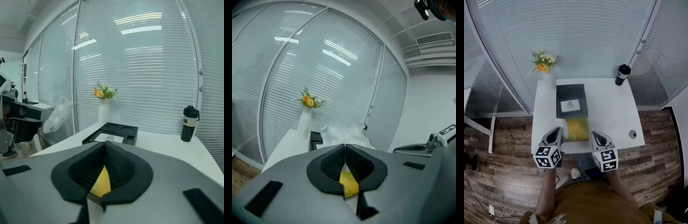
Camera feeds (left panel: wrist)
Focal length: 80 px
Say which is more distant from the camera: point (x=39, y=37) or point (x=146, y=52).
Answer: point (x=39, y=37)
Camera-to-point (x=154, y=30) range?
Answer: ~408 mm
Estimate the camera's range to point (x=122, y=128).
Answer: ~478 mm
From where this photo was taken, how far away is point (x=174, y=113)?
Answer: ~509 mm
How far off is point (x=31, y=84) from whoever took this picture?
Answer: ~1416 mm
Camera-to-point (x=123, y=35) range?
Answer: ~509 mm
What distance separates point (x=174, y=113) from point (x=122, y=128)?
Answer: ~377 mm
